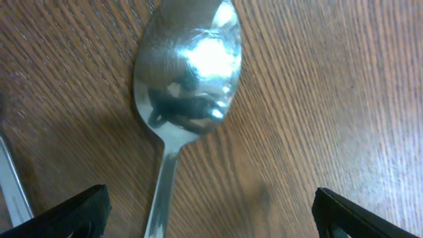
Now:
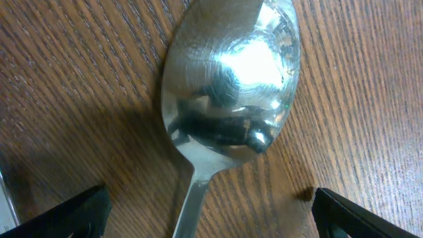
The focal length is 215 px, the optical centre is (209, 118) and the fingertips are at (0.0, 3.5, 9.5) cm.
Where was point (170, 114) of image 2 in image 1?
[143, 101]
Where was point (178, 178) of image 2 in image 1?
[155, 155]
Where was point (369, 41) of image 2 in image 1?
[300, 38]
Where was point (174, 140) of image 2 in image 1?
[147, 122]
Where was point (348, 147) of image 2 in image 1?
[293, 126]
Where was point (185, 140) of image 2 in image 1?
[156, 121]
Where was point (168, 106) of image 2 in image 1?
[142, 93]
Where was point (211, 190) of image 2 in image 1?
[183, 163]
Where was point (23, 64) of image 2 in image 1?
[22, 62]
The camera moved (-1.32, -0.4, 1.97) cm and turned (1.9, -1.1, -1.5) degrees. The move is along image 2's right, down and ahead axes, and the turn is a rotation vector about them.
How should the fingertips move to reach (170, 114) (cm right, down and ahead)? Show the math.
In image 1: (143, 101)
Lens distortion: small
Without the rotation = (143, 101) rotated by (-1.9, 1.1, 1.5) degrees = (148, 107)
Parallax in x = 148 - 170 = -22 px
Pixels from centre = 148 - 209 = -61 px
Depth = (focal length × move right - pixels from centre × move ahead) / parallax = (215 × (-1.32) - (-61) × 1.97) / (-22) = (-283.8 - (-120.17)) / (-22) = -163.63 / (-22) = 7.4 cm
Right of the camera = (x - centre x) × depth / focal length = (170 - 209) × 7.4 / 215 = -1.3 cm
Down from the camera = (y - centre y) × depth / focal length = (114 - 118) × 7.4 / 215 = -0.1 cm
Offset = (right, down, depth) - fingertips = (-1.3, -0.1, 7.4) - (0.0, 3.5, 9.5) = (-1.3, -3.6, -2.1) cm
Between the fingers? no
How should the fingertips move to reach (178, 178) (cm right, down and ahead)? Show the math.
In image 1: (155, 155)
Lens distortion: small
Without the rotation = (155, 155) rotated by (-1.9, 1.1, 1.5) degrees = (158, 161)
Parallax in x = 158 - 178 = -20 px
Pixels from centre = 158 - 209 = -51 px
Depth = (focal length × move right - pixels from centre × move ahead) / parallax = (215 × (-1.32) - (-51) × 1.97) / (-20) = (-283.8 - (-100.47)) / (-20) = -183.33 / (-20) = 9.2 cm
Right of the camera = (x - centre x) × depth / focal length = (178 - 209) × 9.2 / 215 = -1.3 cm
Down from the camera = (y - centre y) × depth / focal length = (178 - 118) × 9.2 / 215 = 2.6 cm
Offset = (right, down, depth) - fingertips = (-1.3, 2.6, 9.2) - (0.0, 3.5, 9.5) = (-1.3, -0.9, -0.3) cm
Between the fingers? yes
